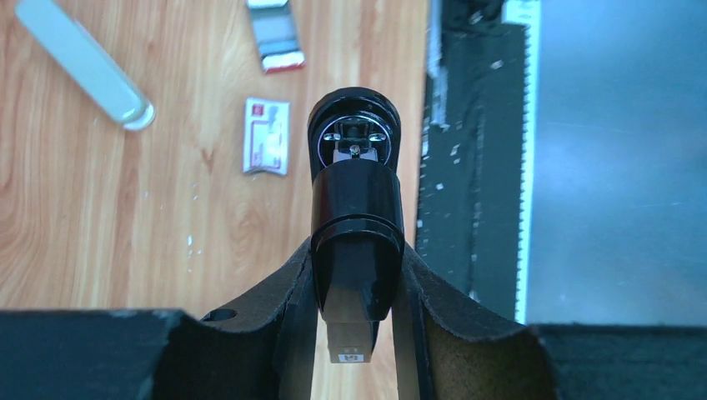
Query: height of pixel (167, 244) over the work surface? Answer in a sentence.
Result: It's 0 mm up.
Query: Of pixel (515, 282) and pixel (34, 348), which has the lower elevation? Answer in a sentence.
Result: Pixel (515, 282) is lower.
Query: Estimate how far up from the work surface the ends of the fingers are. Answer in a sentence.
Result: The drop is 199 mm.
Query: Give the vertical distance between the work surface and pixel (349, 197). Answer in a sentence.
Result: Its height is 246 mm.
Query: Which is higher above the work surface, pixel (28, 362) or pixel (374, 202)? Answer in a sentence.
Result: It's pixel (28, 362).
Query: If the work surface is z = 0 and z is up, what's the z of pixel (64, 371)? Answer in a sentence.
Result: It's 309 mm up.
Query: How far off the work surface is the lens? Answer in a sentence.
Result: It's 346 mm up.
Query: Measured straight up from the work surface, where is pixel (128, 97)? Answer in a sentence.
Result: It's 38 mm up.
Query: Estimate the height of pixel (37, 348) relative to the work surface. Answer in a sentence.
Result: It's 308 mm up.
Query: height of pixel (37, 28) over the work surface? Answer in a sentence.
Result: Its height is 48 mm.
